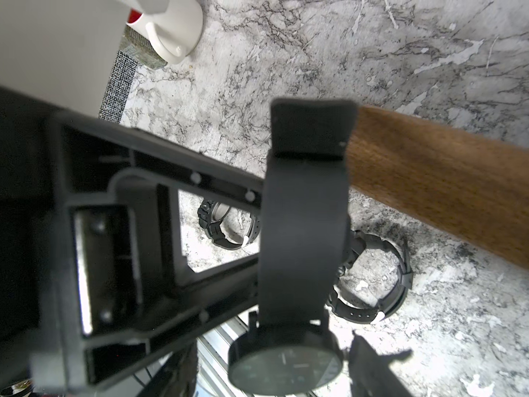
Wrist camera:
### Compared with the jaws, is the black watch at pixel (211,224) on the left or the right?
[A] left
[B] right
[A] left

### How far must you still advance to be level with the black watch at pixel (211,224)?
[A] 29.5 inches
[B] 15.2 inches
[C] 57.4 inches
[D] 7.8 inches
[D] 7.8 inches

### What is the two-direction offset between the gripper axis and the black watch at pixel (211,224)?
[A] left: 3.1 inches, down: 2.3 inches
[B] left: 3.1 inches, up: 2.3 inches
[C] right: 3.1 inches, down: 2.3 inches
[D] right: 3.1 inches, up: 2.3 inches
[A] left: 3.1 inches, down: 2.3 inches

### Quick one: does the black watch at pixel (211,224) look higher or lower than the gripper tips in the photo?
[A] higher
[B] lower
[A] higher

